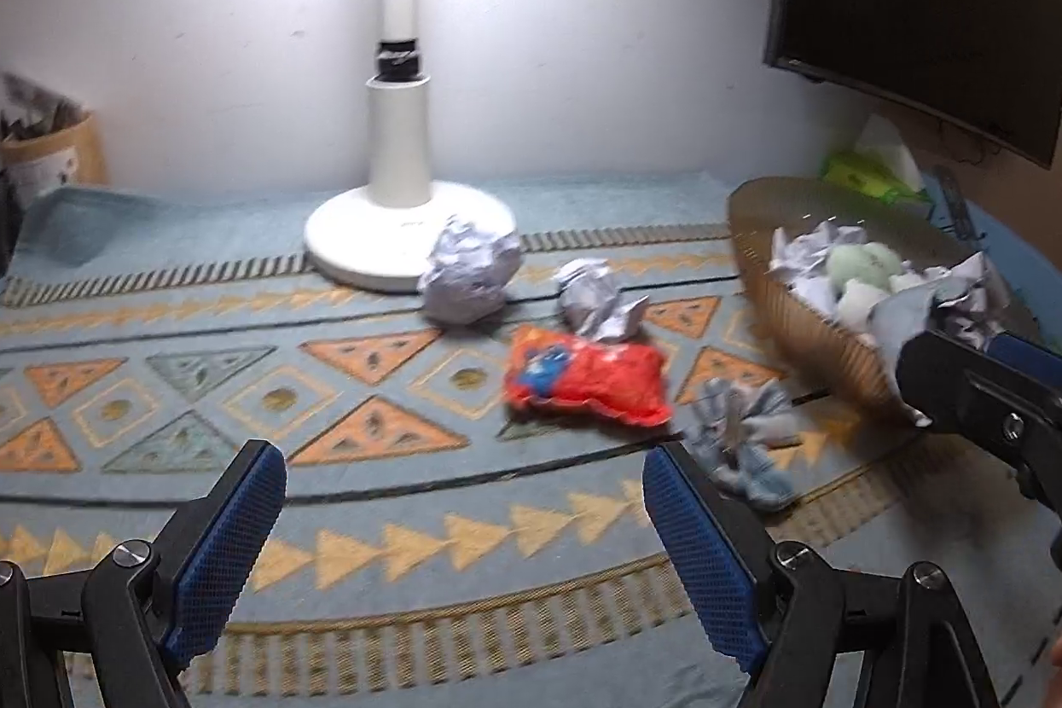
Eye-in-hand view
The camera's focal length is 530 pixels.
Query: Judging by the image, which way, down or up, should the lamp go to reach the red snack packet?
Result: down
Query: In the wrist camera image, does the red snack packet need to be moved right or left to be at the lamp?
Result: left
